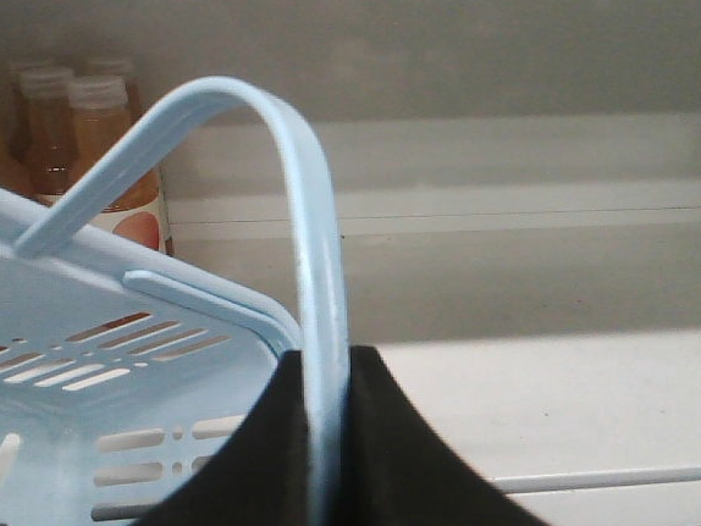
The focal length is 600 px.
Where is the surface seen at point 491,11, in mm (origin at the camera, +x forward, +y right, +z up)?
(574, 136, 243)

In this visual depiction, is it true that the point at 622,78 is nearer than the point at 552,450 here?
No

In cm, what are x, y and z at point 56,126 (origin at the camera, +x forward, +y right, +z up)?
(42.9, -21.5, 10.0)

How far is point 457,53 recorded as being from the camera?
0.590 metres

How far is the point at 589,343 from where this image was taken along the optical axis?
1.629 feet

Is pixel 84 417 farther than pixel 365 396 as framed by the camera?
Yes

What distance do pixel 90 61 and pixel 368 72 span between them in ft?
0.844

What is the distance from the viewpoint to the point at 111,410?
331mm

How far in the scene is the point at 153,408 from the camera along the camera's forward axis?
1.054 ft

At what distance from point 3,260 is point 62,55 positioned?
15.88 inches

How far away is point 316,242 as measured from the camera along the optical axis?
4.11 inches

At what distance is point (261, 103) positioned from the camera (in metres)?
0.115

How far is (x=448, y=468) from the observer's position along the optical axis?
0.254 feet

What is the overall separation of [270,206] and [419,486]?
593 millimetres

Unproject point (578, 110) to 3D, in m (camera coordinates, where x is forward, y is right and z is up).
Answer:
(0.629, 0.237, 0.159)

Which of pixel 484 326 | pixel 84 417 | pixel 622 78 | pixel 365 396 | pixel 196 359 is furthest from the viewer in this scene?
pixel 622 78

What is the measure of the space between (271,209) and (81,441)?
14.06 inches

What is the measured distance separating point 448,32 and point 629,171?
25.7cm

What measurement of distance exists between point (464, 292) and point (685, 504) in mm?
237

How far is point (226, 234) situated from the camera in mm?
640

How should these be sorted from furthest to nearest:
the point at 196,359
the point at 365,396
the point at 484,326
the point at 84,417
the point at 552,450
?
the point at 484,326 > the point at 552,450 > the point at 84,417 > the point at 196,359 > the point at 365,396

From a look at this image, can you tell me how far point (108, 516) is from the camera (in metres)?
0.326
